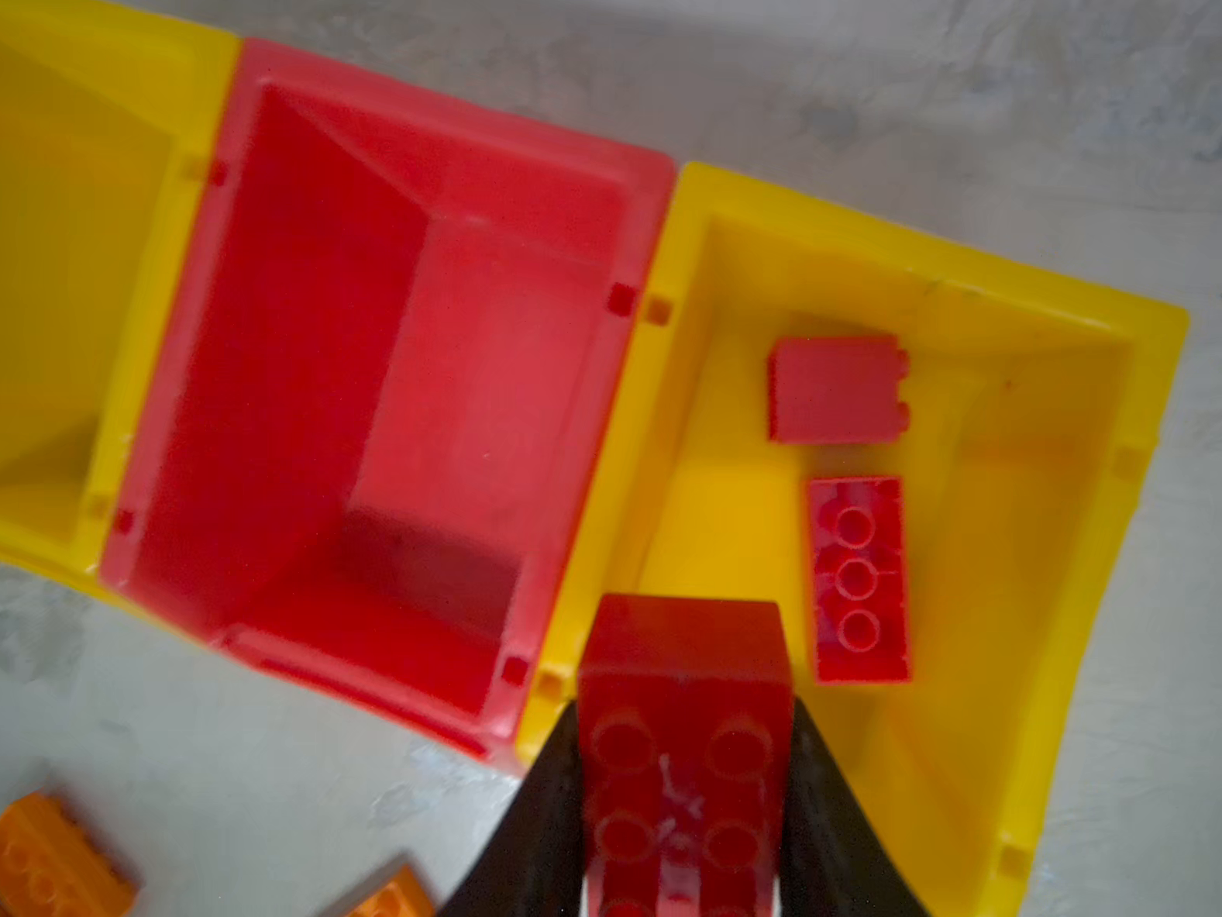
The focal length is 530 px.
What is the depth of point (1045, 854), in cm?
19.2
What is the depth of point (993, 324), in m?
0.13
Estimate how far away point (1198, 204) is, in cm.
18.8
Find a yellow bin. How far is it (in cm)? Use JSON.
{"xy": [1042, 356], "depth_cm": 13.9}
